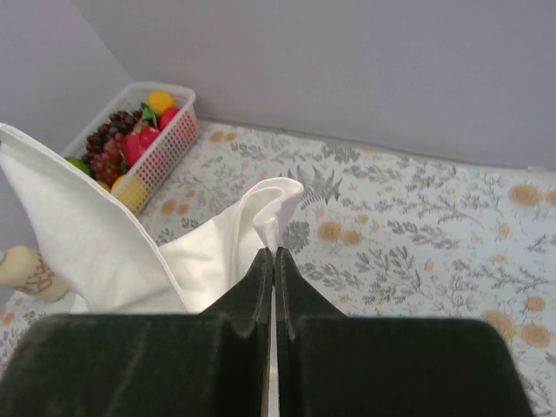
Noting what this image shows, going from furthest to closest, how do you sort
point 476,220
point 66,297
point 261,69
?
point 66,297 → point 261,69 → point 476,220

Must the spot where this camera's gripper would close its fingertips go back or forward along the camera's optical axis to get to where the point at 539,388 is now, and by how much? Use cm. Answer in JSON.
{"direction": "forward", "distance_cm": 22.7}

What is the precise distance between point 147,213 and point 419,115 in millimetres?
569

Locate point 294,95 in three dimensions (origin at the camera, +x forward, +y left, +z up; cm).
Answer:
(65.8, -3.0, 22.6)

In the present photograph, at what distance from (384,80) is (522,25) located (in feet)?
0.605

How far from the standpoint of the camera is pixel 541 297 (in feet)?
1.382

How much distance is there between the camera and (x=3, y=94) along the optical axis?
689 millimetres

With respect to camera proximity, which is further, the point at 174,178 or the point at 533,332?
the point at 174,178

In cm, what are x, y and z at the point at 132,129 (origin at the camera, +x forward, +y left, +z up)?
(76.1, 32.7, 18.5)

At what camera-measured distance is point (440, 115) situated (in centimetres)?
53.1

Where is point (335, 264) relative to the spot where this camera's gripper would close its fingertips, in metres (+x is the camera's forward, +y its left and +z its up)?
(0.385, -0.091, -0.063)

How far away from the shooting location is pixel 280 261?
0.403ft

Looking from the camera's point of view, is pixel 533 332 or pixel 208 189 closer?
pixel 533 332

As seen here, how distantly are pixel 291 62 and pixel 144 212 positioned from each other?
43.5 cm

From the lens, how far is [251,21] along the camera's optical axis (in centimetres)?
55.9

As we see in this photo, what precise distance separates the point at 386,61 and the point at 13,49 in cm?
72.6

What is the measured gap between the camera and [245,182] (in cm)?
69.2

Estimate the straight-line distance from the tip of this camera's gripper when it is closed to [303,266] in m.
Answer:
0.409

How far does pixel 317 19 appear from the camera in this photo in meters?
0.498

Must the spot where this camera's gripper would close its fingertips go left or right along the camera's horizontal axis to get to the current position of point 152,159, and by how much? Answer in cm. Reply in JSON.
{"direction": "left", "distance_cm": 25.7}

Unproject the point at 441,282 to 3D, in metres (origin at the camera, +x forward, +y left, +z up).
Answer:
(0.469, -0.226, -0.097)

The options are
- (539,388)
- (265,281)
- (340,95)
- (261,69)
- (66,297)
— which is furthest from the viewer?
(66,297)

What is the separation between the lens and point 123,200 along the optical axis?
677mm

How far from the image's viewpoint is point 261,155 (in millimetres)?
718

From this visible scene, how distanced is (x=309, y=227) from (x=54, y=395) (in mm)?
562

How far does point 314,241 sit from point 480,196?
0.263 m
